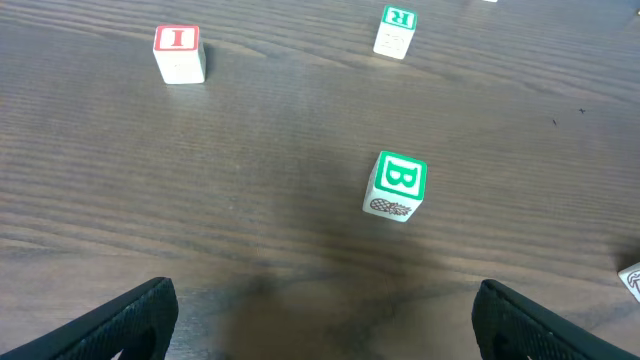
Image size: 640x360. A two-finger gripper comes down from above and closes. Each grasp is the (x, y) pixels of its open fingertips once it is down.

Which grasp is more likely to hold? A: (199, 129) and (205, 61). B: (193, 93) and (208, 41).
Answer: B

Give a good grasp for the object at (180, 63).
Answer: [[148, 64], [219, 63]]

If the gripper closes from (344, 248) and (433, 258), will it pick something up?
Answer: No

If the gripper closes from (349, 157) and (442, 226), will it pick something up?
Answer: Yes

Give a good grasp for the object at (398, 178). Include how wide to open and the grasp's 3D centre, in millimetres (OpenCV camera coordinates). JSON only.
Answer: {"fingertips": [[351, 183], [428, 204]], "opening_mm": 52, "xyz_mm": [44, 9, 214]}

